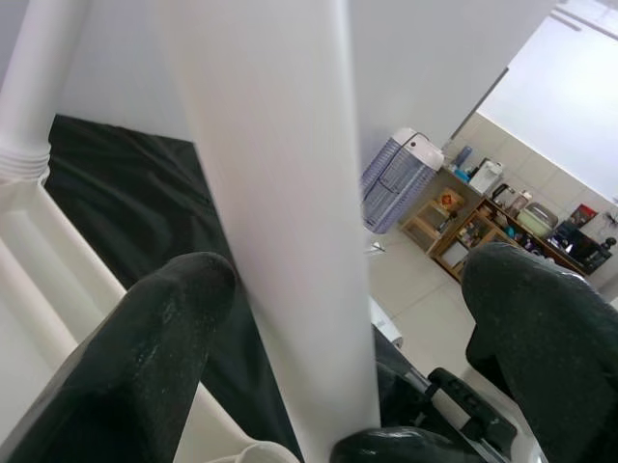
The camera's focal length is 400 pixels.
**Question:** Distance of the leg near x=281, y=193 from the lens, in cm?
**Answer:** 7.9 centimetres from the camera.

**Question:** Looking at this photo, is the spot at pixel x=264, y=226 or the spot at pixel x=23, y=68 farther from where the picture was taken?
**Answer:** Farther: the spot at pixel x=23, y=68

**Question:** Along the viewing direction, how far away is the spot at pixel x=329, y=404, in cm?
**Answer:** I'd estimate 10.7 centimetres.

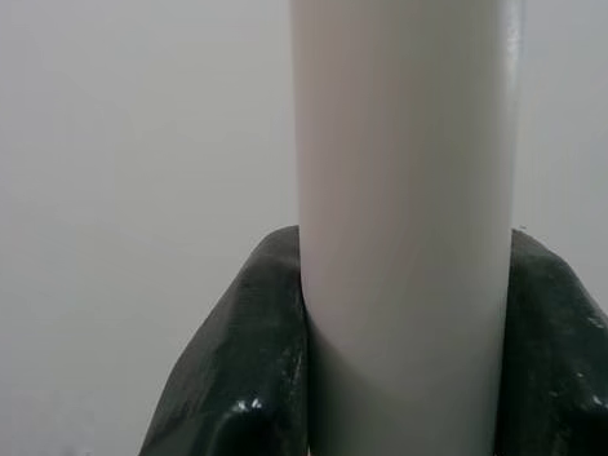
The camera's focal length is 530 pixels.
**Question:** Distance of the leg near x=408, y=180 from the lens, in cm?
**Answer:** 6.0 centimetres from the camera.

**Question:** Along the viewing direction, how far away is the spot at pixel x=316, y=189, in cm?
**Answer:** I'd estimate 6.6 centimetres.

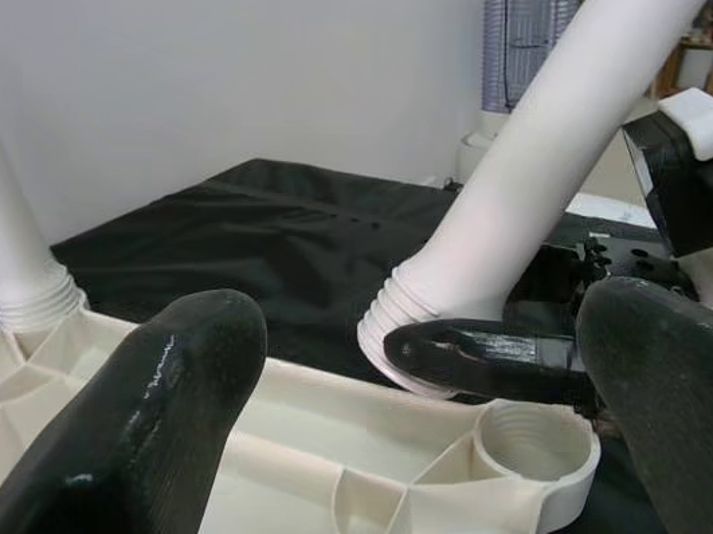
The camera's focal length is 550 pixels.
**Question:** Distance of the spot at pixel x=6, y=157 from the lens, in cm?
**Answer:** 33.2 centimetres from the camera.

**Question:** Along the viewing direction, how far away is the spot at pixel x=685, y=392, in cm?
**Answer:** I'd estimate 7.2 centimetres.

